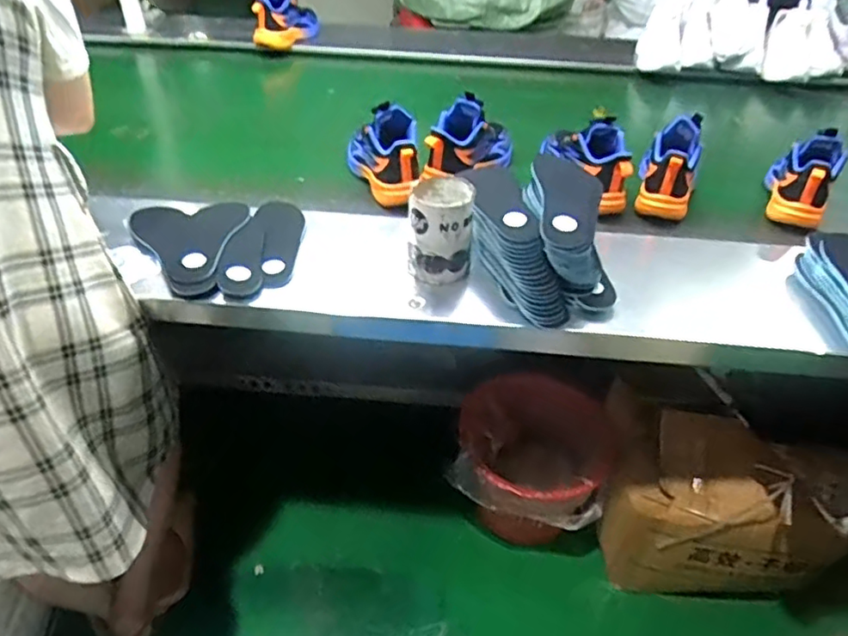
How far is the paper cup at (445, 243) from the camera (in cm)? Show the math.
Opposite edges: (447, 175), (439, 310)
Real size ≈ 18.3 cm
Size in the image = √((447 − 439)² + (310 − 175)²) = 135 px
Focal length ≈ 610 px
Depth = focal length × real size ÷ size in the image = 610 × 18.3 ÷ 135 = 82.7 cm
